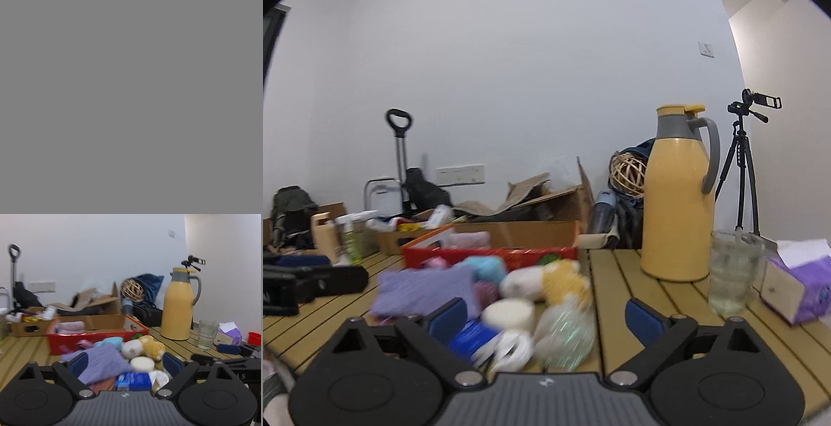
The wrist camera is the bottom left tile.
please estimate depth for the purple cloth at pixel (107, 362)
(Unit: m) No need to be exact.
0.27
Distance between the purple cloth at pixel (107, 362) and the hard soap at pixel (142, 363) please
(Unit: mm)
93
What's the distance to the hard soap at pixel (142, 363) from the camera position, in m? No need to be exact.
0.32
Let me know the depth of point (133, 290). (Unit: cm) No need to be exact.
108
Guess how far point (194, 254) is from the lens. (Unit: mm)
2242
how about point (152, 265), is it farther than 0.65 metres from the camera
Yes.
